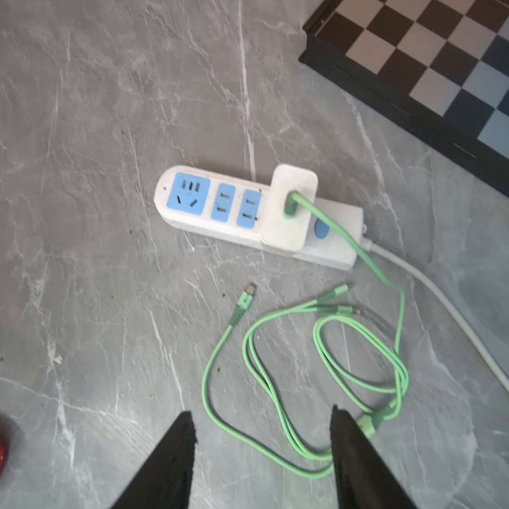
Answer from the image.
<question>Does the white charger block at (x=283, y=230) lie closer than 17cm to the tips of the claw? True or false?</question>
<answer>true</answer>
